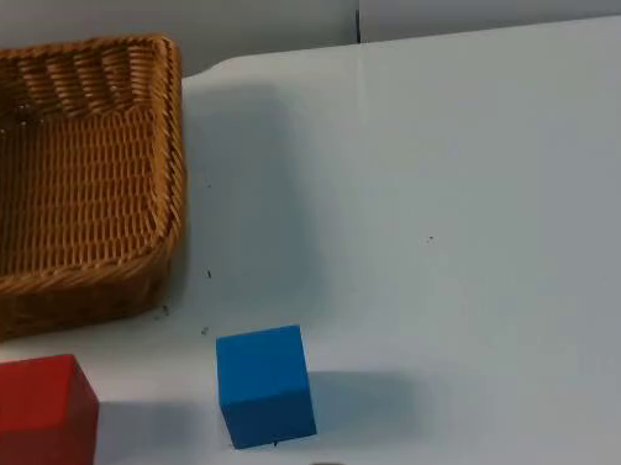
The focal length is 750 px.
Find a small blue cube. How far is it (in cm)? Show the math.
Pixel: (266, 384)
Edges: (254, 331), (272, 444)
Apparent size = sqrt((272 - 254)**2 + (444 - 331)**2) = 114 px
Actual size ~ 6.9 cm
Depth = focal length * actual size / apparent size = 750 * 6.9 / 114 = 45.4 cm
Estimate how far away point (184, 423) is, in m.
0.466
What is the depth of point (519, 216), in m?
0.577
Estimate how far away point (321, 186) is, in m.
0.609
